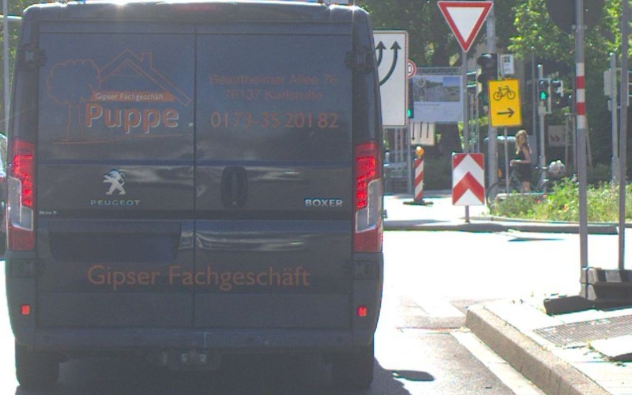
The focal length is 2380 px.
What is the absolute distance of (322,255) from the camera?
1230cm

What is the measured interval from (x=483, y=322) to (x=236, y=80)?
633 centimetres

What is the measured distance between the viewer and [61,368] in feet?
42.5

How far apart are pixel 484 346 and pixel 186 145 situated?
463 cm

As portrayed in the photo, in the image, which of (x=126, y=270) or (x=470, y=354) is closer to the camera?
(x=126, y=270)

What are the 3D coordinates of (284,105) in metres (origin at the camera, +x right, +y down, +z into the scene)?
(-0.17, -0.47, 12.32)

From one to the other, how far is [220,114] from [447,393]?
2243mm

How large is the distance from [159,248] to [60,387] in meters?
1.13

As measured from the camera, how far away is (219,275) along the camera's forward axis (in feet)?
40.5

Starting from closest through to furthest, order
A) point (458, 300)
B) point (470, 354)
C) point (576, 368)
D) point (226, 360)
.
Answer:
point (226, 360), point (576, 368), point (470, 354), point (458, 300)

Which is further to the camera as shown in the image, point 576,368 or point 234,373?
point 576,368

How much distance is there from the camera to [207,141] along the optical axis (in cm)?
1231

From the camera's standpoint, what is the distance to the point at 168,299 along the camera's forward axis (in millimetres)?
12291

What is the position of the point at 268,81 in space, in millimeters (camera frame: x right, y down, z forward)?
(-245, -596, 12286)

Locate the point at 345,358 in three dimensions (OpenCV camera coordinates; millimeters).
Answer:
(150, 823, 12290)

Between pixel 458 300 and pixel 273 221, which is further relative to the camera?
pixel 458 300

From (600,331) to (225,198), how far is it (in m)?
3.90

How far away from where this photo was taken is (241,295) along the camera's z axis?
12279mm

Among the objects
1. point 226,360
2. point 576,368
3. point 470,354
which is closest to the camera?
point 226,360

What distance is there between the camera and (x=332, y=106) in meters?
12.3

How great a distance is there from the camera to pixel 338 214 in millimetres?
12294

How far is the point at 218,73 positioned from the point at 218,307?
1.20 m

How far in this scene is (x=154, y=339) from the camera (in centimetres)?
1232
